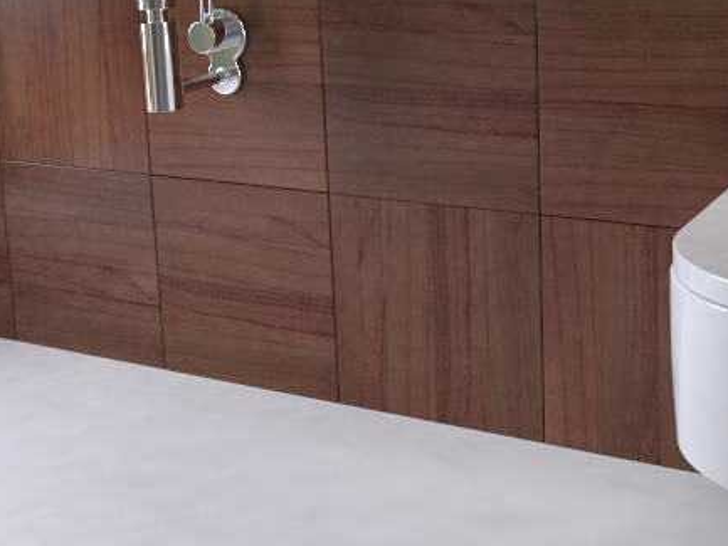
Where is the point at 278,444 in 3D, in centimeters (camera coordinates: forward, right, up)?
(208, -12, -23)

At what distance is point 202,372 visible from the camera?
2321 mm

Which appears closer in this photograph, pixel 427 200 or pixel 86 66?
pixel 427 200

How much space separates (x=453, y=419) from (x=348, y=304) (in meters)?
0.21

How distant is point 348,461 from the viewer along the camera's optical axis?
2.02 meters

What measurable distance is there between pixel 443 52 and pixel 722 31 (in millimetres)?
363

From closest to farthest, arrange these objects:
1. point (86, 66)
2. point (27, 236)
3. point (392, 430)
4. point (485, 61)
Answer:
point (485, 61)
point (392, 430)
point (86, 66)
point (27, 236)

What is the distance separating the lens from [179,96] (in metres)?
2.00

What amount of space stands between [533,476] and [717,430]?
62 cm

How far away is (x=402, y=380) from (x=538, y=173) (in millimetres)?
379

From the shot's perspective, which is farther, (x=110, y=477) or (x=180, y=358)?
(x=180, y=358)

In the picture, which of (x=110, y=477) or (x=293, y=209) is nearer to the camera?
(x=110, y=477)

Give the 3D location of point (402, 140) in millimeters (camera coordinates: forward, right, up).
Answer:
(2028, 52, 180)

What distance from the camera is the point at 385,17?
1989 mm

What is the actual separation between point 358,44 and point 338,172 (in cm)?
19

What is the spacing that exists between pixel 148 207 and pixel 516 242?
2.00 ft

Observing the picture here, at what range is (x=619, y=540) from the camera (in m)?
1.80

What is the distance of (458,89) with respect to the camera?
197 centimetres

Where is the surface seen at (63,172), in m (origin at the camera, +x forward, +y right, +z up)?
(2.35, -0.48, 0.16)

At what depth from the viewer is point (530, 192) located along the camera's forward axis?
1960mm

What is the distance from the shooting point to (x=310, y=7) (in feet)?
6.69

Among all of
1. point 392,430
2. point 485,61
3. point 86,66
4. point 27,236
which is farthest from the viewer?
point 27,236

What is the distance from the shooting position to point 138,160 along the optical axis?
2266mm
